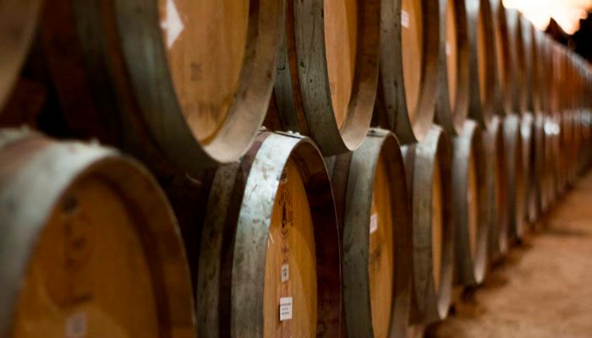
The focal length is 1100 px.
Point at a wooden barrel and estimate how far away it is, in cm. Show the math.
Location: (430, 226)
Opposite edges: (430, 129), (432, 322)
Span in the image = √((432 - 430)² + (322 - 129)²) = 193 px
True span ≈ 58.0 cm
Distance from the camera = focal length × true span / span in the image = 1100 × 58.0 / 193 = 330.6 cm
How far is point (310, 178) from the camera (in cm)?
250.5
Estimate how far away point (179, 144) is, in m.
2.003
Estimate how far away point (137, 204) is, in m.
1.919
